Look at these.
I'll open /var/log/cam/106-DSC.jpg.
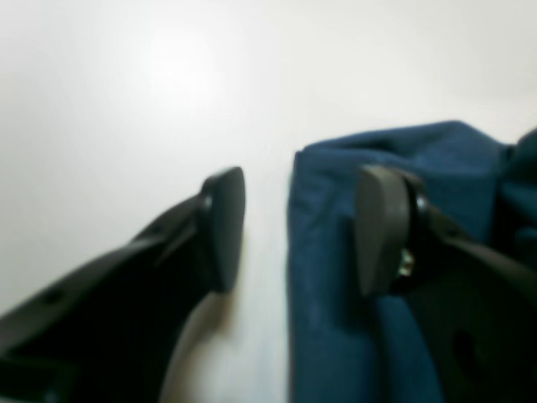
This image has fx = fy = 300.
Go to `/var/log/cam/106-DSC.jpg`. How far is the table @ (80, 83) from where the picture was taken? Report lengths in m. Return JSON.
{"result_m": 0.133}
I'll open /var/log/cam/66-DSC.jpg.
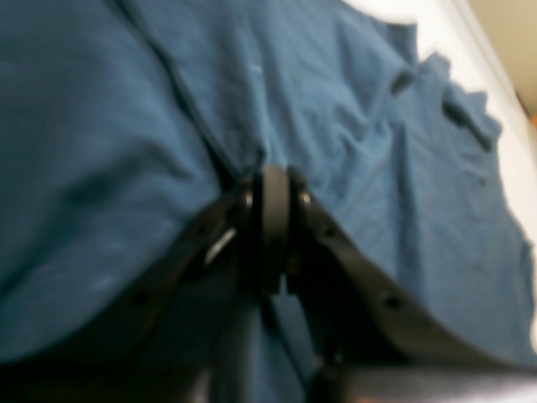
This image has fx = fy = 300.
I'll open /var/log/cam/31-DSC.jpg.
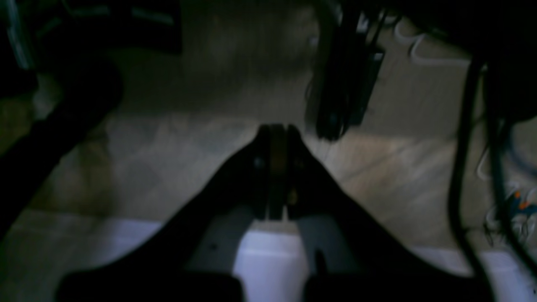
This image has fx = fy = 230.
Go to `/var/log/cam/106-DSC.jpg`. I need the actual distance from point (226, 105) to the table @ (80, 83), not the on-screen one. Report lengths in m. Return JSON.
{"result_m": 0.058}
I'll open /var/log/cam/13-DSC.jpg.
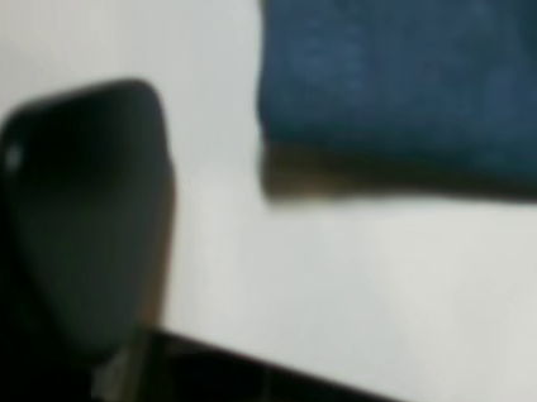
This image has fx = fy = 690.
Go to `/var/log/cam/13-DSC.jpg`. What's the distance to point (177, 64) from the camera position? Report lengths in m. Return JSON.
{"result_m": 0.130}
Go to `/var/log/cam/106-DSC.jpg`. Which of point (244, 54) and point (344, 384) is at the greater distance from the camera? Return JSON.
{"result": "point (244, 54)"}
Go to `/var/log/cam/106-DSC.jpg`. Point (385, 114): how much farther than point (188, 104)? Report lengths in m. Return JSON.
{"result_m": 0.022}
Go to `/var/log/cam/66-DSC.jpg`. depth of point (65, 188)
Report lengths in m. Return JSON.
{"result_m": 0.102}
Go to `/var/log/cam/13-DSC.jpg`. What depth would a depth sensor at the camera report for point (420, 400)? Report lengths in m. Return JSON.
{"result_m": 0.116}
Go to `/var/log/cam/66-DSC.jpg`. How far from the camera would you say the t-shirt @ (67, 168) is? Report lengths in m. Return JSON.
{"result_m": 0.103}
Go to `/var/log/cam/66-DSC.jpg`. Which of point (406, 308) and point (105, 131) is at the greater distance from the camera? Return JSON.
{"result": "point (105, 131)"}
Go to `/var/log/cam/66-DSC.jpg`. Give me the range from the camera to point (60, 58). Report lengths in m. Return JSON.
{"result_m": 0.116}
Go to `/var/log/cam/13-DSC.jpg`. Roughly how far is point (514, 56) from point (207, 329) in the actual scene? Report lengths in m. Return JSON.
{"result_m": 0.072}
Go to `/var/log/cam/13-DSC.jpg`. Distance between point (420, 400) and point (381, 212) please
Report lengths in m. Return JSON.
{"result_m": 0.033}
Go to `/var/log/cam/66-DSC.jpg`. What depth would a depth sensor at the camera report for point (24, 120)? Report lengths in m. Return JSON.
{"result_m": 0.106}
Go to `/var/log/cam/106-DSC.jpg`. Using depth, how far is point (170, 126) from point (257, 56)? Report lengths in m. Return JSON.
{"result_m": 0.054}
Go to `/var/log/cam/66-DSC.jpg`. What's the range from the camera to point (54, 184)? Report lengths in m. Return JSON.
{"result_m": 0.100}
